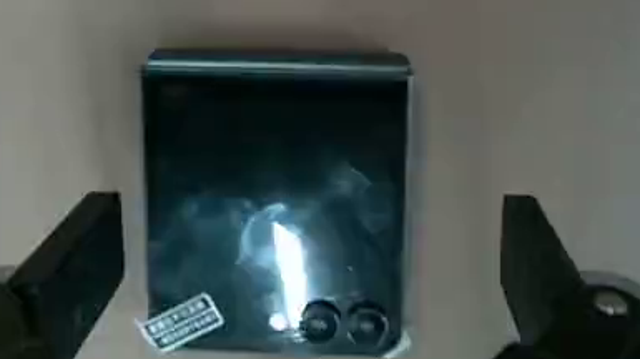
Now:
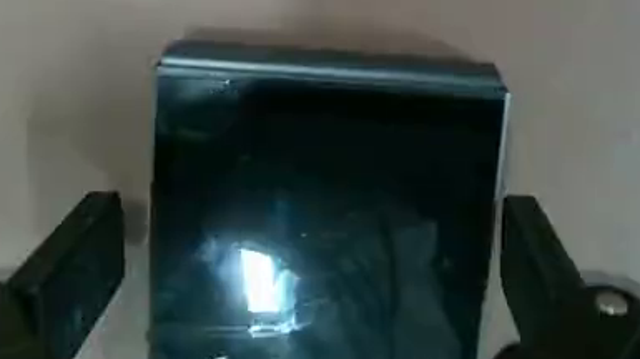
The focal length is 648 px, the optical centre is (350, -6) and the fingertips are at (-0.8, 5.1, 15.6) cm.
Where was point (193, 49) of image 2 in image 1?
[169, 53]
